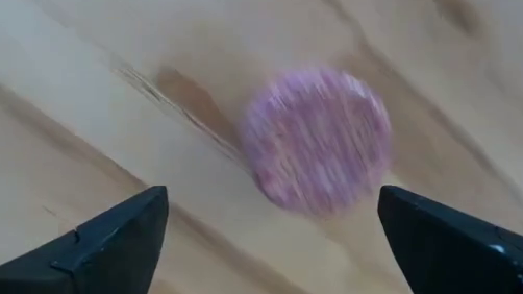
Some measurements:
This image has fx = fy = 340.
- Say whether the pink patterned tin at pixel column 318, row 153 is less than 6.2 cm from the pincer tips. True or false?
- True.
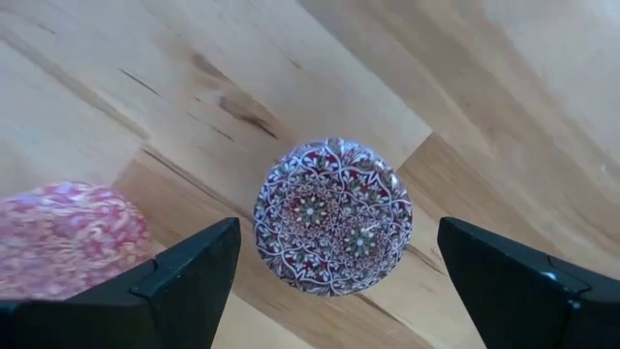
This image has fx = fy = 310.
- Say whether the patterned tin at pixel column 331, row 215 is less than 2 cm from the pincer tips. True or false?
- True.
